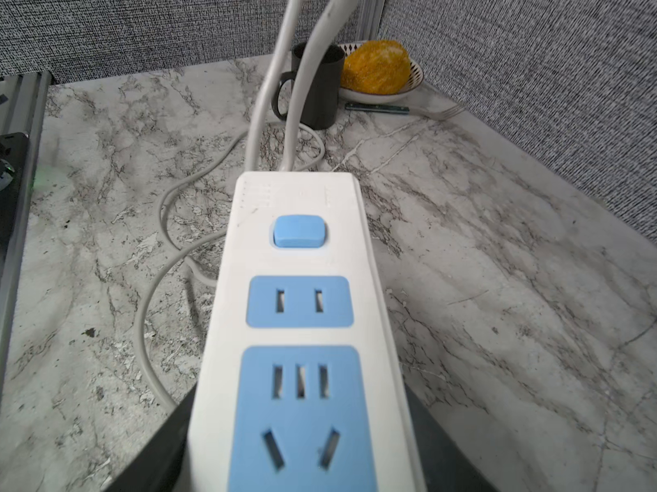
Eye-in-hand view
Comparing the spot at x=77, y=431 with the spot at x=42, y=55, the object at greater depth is the spot at x=42, y=55.
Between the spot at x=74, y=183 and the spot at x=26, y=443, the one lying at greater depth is the spot at x=74, y=183.
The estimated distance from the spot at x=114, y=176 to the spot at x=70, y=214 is 7.5 centimetres.
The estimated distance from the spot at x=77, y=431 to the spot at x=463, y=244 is 42.4 centimetres.
